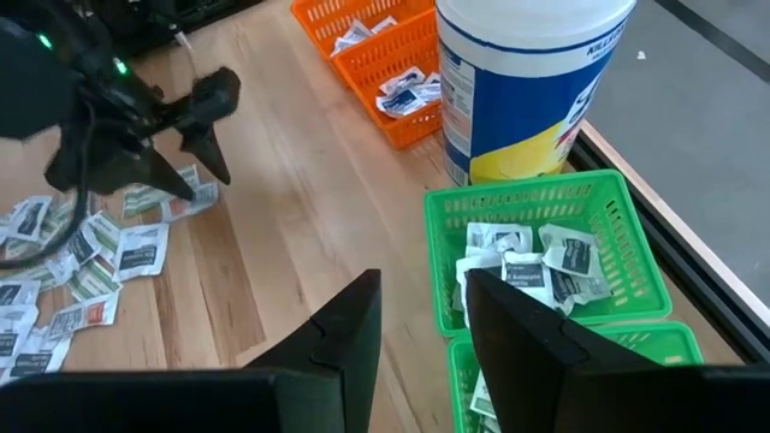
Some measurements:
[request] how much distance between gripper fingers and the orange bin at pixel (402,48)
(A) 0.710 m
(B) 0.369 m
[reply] (B) 0.369 m
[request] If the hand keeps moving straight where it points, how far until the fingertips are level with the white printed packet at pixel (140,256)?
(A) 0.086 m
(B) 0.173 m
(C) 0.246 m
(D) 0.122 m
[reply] (C) 0.246 m
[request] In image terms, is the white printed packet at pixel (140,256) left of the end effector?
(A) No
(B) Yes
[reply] (B) Yes
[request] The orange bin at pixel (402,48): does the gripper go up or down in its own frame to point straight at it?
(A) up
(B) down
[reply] (A) up
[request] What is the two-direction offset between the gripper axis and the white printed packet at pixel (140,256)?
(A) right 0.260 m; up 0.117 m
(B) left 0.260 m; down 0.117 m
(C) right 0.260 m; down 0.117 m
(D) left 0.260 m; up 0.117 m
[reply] (B) left 0.260 m; down 0.117 m
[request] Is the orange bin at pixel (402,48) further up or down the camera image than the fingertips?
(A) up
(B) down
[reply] (A) up
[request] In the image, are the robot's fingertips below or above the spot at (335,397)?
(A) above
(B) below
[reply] (A) above
